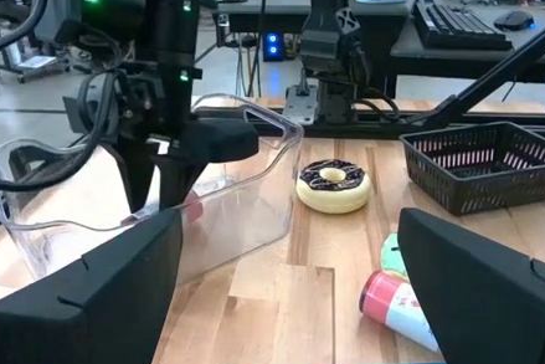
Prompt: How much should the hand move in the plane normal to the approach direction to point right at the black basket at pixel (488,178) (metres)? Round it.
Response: Go 0.22 m right and 0.10 m down.

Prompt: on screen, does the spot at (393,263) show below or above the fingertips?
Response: The spot at (393,263) appears below the fingertips in the camera image.

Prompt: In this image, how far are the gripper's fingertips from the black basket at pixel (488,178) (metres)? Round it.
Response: Estimated at 0.35 m.

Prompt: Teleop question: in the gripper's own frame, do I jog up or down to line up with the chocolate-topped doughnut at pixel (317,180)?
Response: It's down in the gripper's frame.

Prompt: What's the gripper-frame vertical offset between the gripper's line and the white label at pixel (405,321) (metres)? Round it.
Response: Looks like 0.15 m down.

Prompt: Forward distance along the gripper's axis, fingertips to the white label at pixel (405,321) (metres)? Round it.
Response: Something like 0.12 m.

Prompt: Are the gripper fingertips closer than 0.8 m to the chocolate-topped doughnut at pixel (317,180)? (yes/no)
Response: yes

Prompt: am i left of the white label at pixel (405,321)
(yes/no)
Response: yes

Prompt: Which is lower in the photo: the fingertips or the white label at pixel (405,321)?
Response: The white label at pixel (405,321) is lower in the photo.

